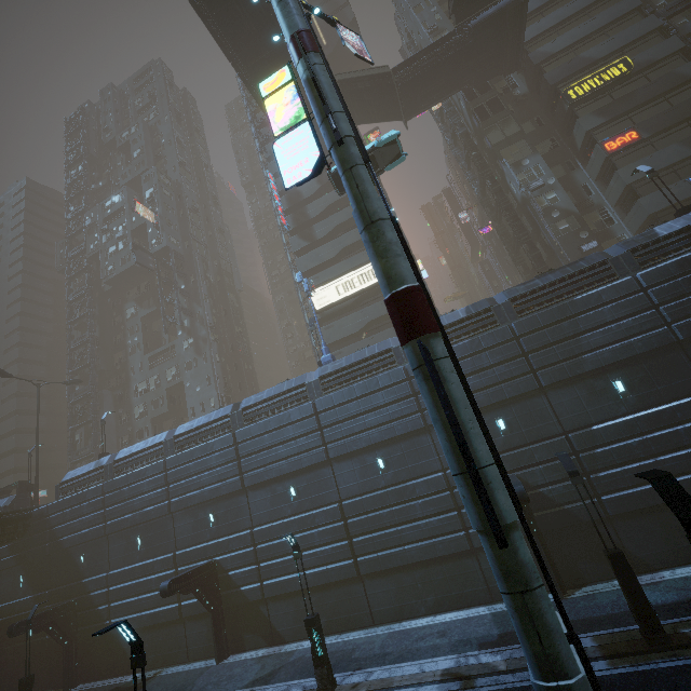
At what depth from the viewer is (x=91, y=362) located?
47.0 m

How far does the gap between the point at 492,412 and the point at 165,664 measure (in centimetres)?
2441

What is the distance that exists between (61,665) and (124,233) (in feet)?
159

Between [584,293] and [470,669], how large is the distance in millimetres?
16999

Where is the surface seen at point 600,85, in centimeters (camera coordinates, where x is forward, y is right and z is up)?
(2900, 2143, 2180)

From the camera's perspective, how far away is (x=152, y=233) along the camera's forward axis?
48219mm

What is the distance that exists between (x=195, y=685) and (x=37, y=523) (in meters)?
19.7

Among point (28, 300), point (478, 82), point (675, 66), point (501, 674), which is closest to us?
point (501, 674)

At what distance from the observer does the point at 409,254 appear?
833 centimetres

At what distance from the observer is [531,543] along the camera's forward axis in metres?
6.18

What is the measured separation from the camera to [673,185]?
2559cm

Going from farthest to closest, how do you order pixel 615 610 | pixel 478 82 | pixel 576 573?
pixel 478 82, pixel 576 573, pixel 615 610

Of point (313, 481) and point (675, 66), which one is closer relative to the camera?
point (313, 481)

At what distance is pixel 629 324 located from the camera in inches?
644

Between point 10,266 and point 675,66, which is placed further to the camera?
point 10,266

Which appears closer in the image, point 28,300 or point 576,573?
point 576,573

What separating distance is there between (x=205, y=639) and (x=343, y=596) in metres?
9.33

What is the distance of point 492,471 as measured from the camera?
5.82 meters

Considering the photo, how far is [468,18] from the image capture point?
2936 cm

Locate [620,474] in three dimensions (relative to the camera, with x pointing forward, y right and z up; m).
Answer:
(15.19, 12.08, -5.67)

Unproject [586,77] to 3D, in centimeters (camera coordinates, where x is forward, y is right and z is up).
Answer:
(2953, 2063, 2293)

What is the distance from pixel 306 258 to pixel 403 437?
83.5 ft

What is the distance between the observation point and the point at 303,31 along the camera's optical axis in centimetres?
1005
